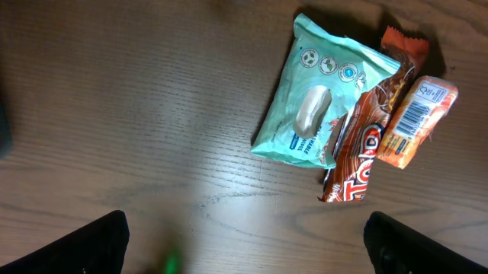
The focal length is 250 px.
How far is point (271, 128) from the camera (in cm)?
21.5
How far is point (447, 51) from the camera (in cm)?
21.3
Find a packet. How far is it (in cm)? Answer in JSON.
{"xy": [334, 68], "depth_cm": 17.8}
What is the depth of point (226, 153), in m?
0.253
